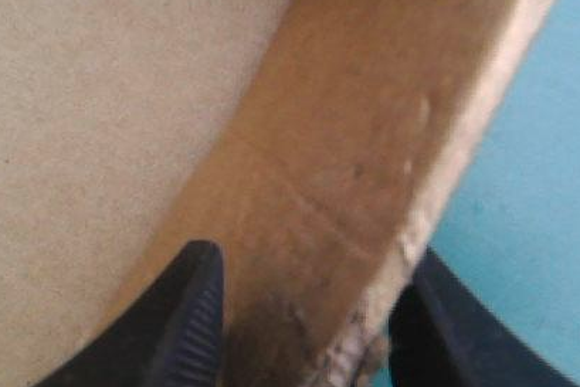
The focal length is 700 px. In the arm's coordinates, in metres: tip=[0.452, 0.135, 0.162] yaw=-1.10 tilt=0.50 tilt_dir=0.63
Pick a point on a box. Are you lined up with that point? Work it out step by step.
Box: at (151, 27)
Where the gripper would land: (306, 292)
Offset right in the image ≈ -0.050 m
Offset up in the image ≈ 0.063 m
Image right, in the arm's axes = (cos(yaw), sin(yaw)) = (cos(-1.10), sin(-1.10)) = (0.454, -0.891)
Image up, in the arm's axes = (-sin(yaw), cos(yaw)) = (0.891, 0.454)
Move = offset right * image right + offset up * image up = -0.050 * (0.454, -0.891) + 0.063 * (0.891, 0.454) = (0.033, 0.073) m
Goal = tip + move = (0.452, 0.135) + (0.033, 0.073) = (0.485, 0.208) m
Length of the move = sqrt(0.033^2 + 0.073^2) = 0.080 m
Lined up (within 0.02 m)? 0.080 >= 0.02, so no
